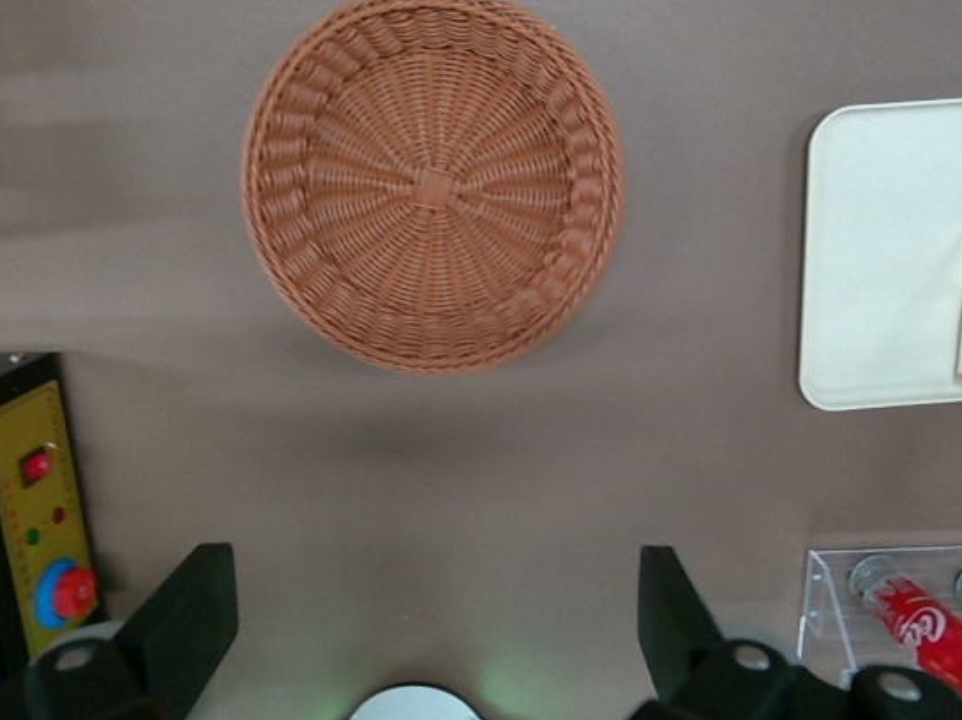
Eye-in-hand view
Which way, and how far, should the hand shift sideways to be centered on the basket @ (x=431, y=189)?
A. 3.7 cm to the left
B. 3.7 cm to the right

A.

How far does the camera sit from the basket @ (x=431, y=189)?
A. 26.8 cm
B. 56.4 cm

B.

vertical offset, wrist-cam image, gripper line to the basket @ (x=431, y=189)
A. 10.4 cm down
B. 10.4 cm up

B.

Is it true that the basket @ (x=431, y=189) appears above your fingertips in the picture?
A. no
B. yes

B.

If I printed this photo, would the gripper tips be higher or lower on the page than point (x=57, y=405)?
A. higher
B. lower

B.

